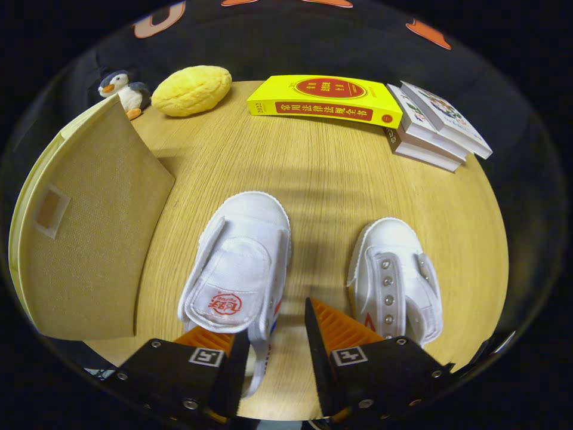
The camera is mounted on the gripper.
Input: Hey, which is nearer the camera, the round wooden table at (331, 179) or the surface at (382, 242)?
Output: the surface at (382, 242)
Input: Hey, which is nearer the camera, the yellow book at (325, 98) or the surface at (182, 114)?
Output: the yellow book at (325, 98)
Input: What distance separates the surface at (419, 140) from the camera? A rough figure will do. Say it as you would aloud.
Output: two hundred forty-six millimetres
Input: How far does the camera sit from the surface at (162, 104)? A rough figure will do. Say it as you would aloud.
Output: two hundred fifty-five millimetres
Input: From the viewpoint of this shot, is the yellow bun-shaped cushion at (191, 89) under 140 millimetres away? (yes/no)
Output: no
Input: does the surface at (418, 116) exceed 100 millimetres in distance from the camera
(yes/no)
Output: yes
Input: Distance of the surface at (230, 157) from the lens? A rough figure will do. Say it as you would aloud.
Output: two hundred fifty-nine millimetres
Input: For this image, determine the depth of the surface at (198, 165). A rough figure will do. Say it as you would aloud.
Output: two hundred fifty-two millimetres
